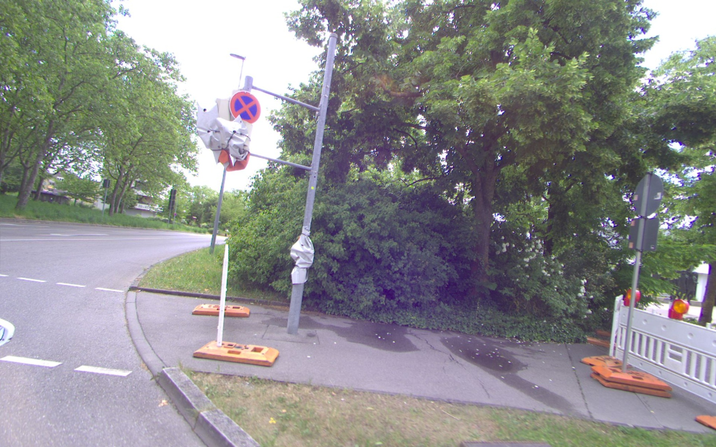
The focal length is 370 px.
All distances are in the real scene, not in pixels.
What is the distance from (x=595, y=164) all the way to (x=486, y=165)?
2606 mm

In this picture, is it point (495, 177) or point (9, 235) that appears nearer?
point (495, 177)

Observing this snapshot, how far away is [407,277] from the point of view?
7.48m

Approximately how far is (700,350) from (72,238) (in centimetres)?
1936

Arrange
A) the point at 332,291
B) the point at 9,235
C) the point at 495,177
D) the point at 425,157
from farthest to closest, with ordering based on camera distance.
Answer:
the point at 9,235 → the point at 425,157 → the point at 495,177 → the point at 332,291

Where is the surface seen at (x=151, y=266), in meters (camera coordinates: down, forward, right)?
(0.85, 9.67, -5.48)

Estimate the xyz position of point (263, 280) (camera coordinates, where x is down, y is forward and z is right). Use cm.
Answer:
(95, 770, -202)

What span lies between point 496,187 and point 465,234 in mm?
3684

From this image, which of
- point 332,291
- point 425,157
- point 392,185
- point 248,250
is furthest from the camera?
point 392,185

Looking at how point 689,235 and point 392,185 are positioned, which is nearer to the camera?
point 392,185

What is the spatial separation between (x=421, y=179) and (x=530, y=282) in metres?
4.99

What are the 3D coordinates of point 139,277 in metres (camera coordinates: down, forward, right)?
(0.90, 7.90, -4.73)

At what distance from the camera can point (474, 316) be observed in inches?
313

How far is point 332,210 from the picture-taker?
23.7 ft

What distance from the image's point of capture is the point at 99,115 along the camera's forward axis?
66.8 feet

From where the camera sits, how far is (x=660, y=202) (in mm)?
5028

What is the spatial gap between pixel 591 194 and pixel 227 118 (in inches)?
373

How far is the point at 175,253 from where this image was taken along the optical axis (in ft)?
48.3

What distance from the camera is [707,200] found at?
549 inches

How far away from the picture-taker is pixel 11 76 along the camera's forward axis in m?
13.7

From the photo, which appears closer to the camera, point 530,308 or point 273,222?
point 273,222

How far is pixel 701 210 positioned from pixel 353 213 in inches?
598

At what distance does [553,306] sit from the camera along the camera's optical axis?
26.5 feet
